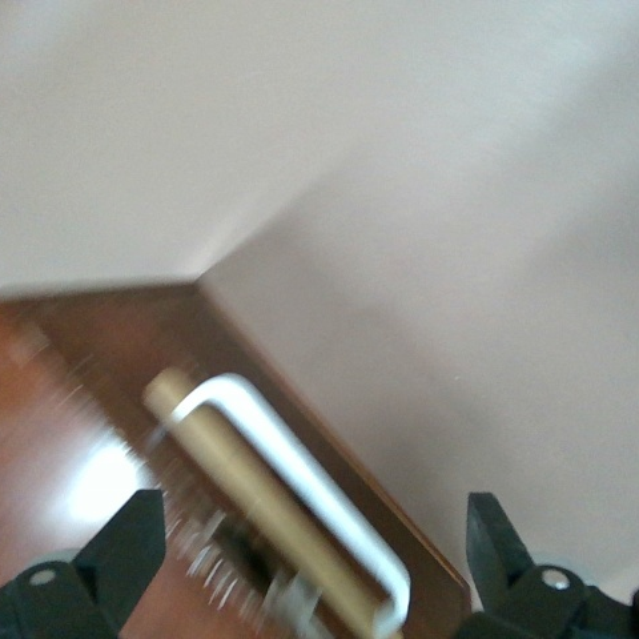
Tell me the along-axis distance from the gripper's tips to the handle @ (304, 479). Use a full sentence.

Depth-wise, along the approach, the handle @ (304, 479) lies in front of the fingers by 103mm.

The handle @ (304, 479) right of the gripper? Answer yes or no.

No

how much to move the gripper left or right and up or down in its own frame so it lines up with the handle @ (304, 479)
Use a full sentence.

The in-plane displacement from the gripper axis to the handle @ (304, 479) amounts to 13mm left and 28mm down.

